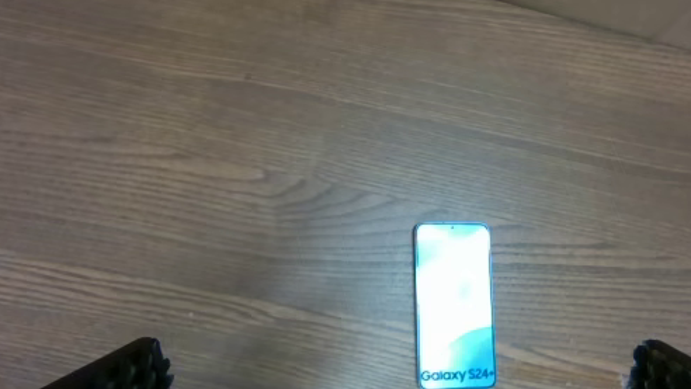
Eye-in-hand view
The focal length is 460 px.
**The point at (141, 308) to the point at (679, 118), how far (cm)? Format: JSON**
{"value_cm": 60.5}

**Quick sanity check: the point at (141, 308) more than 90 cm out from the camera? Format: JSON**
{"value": false}

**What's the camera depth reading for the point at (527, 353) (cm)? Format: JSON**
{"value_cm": 43.1}

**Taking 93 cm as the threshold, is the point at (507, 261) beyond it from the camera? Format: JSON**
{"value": false}

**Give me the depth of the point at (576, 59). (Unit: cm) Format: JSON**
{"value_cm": 50.4}

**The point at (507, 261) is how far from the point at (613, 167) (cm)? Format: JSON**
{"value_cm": 16.6}

